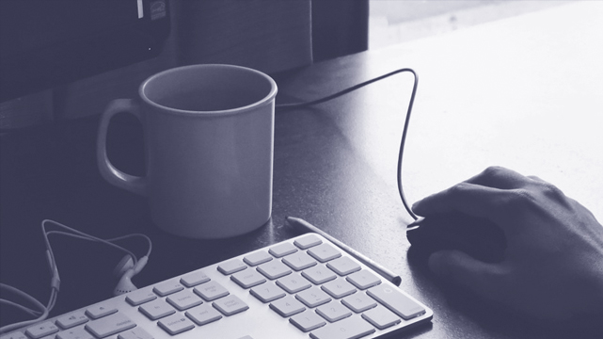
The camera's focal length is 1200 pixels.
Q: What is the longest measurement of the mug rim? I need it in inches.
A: 3.3
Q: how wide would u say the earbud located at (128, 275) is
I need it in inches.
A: 0.6
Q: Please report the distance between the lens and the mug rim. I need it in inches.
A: 27.1
